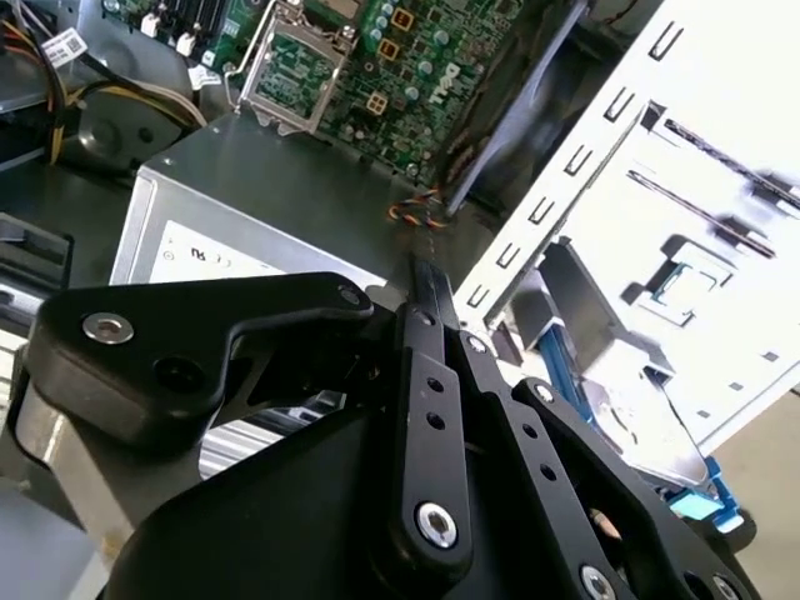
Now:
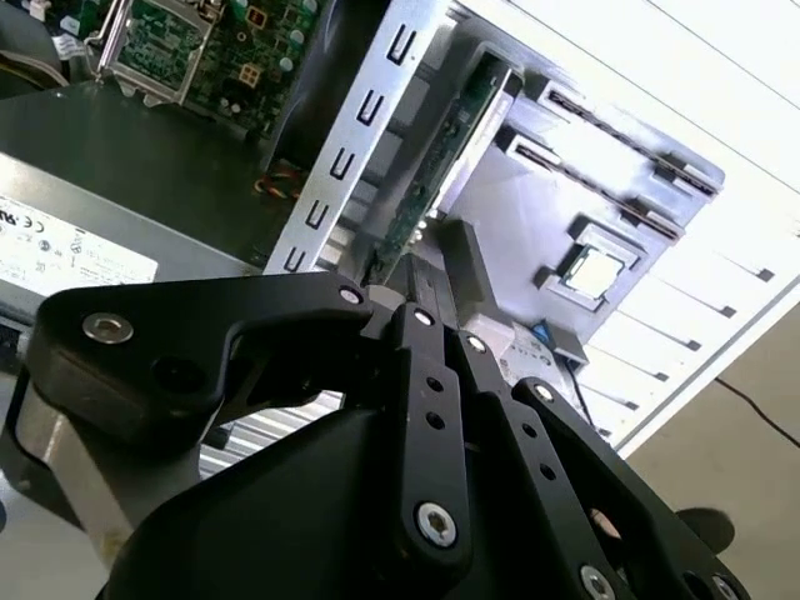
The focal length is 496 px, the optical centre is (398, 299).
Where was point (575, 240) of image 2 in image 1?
[670, 258]
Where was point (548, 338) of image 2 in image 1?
hidden
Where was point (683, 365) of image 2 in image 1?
[759, 375]
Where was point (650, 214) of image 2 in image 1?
[751, 234]
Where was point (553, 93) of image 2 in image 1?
[669, 121]
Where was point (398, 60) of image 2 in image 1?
[612, 118]
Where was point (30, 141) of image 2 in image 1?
[219, 182]
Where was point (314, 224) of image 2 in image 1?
[503, 264]
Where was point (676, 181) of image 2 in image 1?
[780, 203]
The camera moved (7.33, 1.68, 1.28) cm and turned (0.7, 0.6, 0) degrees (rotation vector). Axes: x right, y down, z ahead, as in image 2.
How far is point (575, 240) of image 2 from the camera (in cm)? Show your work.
Same point in image 1: (670, 258)
Lens distortion: small
With the camera's turn undone = (670, 258) rotated by (-0.7, -0.6, 0) degrees = (663, 264)
Shift in x = 663 − 575 = 88 px
Pixels from centre = 663 − 398 = 265 px
Depth = (focal length × move right − pixels from centre × move ahead) ÷ shift = (496 × 7.33 − 265 × 1.28) ÷ 88 = (3635.68 − 339.2) ÷ 88 = 3296.48 ÷ 88 = 37.5 cm
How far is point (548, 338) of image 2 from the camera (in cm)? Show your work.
Same point in image 1: hidden, so can't triangulate
Depth by eye ≈ 39.1 cm
